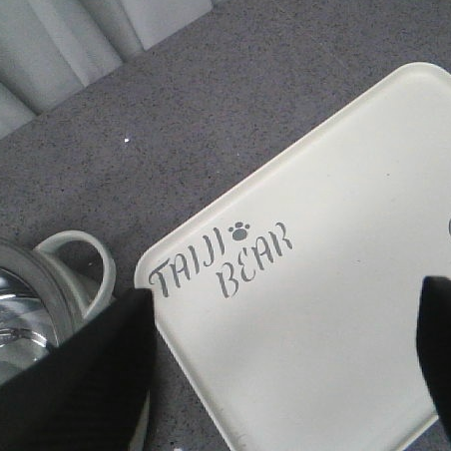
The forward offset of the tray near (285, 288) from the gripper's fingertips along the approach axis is 27.9 centimeters.
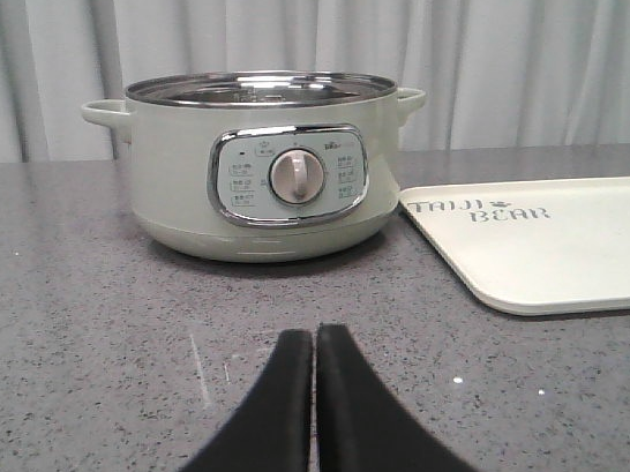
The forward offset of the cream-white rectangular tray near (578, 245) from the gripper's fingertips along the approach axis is 34.3 centimeters.
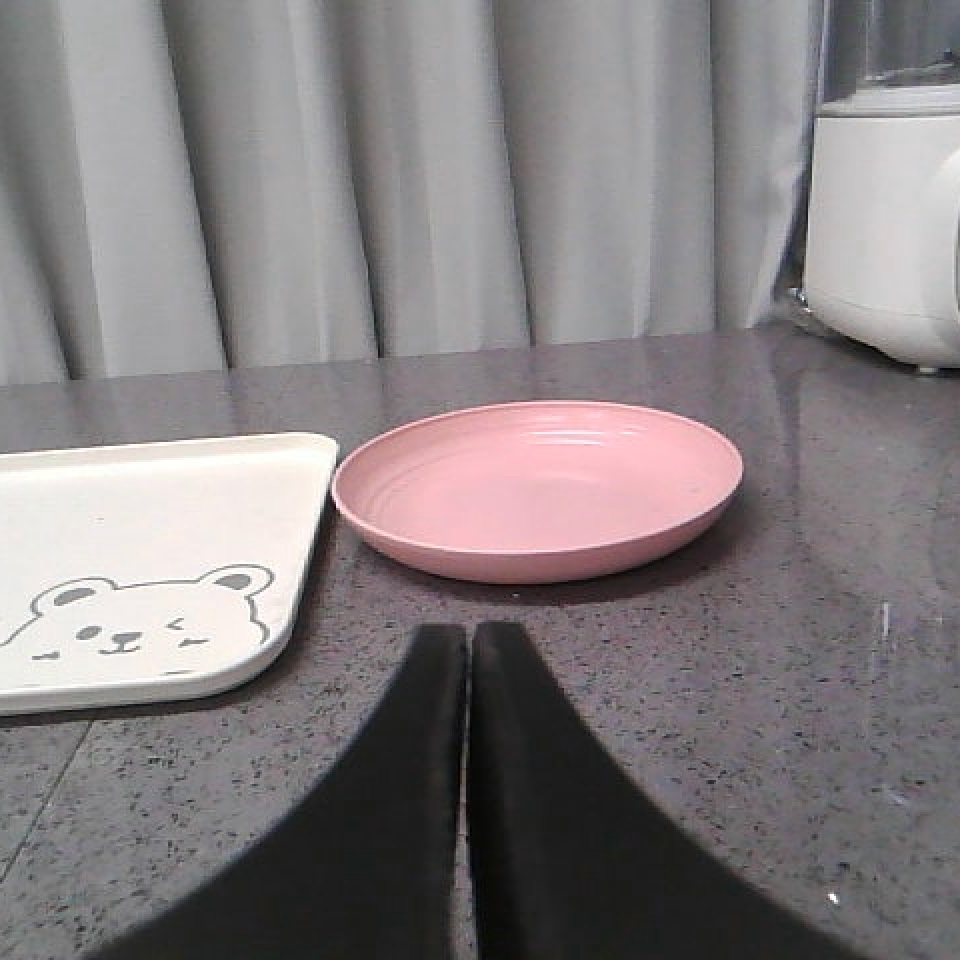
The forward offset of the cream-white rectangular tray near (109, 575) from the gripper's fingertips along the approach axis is 30.7 centimeters.
